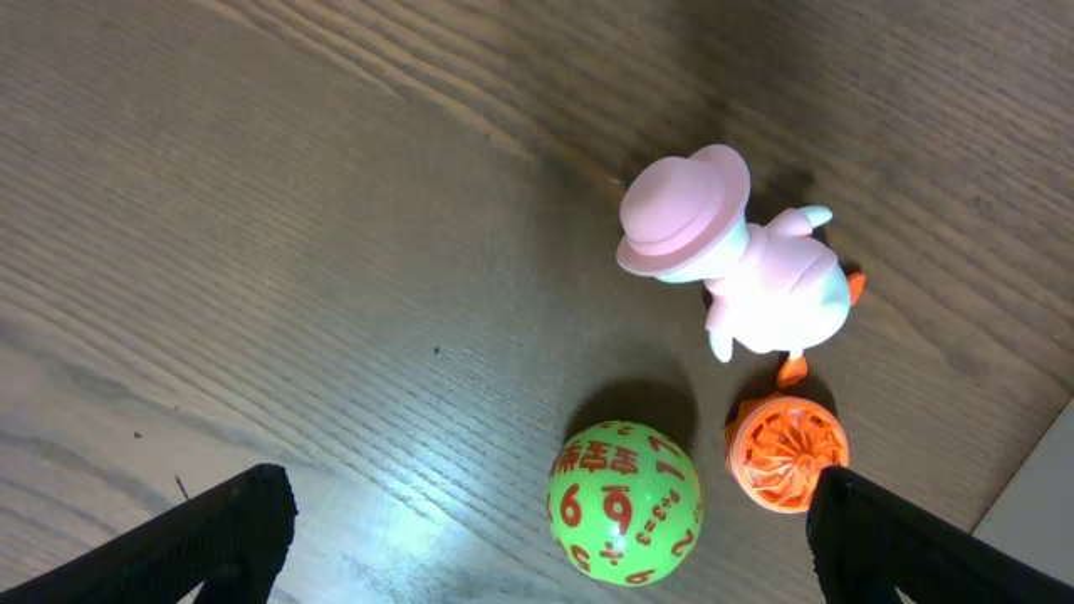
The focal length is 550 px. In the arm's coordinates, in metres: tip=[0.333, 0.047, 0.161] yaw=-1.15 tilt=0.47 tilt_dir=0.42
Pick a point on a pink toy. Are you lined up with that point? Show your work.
Pink toy: pixel (784, 294)
Going straight down, the gripper lands at: (535, 376)
Offset right in the picture: about 0.101 m
Offset up in the picture: about 0.040 m
Picture right, in the arm's axes = (cos(yaw), sin(yaw)) = (cos(-1.15), sin(-1.15)) = (0.408, -0.913)
Picture up, in the arm's axes = (-sin(yaw), cos(yaw)) = (0.913, 0.408)
Move = offset right * picture right + offset up * picture up = 0.101 * (0.408, -0.913) + 0.040 * (0.913, 0.408) = (0.078, -0.076) m
New position = tip + move = (0.333, 0.047) + (0.078, -0.076) = (0.411, -0.029) m
Distance to move = sqrt(0.078^2 + (-0.076)^2) = 0.109 m
Lined up (within 0.02 m)? 0.109 >= 0.02, so no
